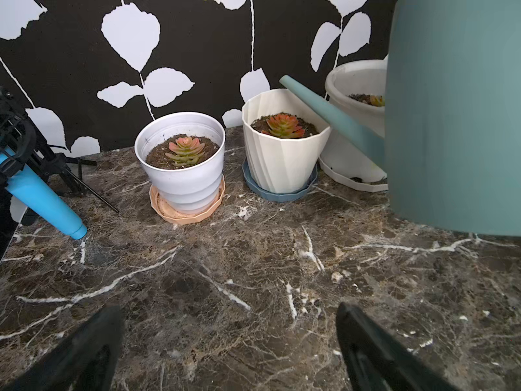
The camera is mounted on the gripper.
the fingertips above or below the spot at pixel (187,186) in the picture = Below
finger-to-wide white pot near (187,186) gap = 8.7 in
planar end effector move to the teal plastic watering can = Right: 6.2 in, then up: 1.6 in
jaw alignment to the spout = Right: 5.9 in, then up: 1.0 in
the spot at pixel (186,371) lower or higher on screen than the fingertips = Lower
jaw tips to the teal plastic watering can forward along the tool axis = 3.1 in
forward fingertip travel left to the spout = 7.1 in
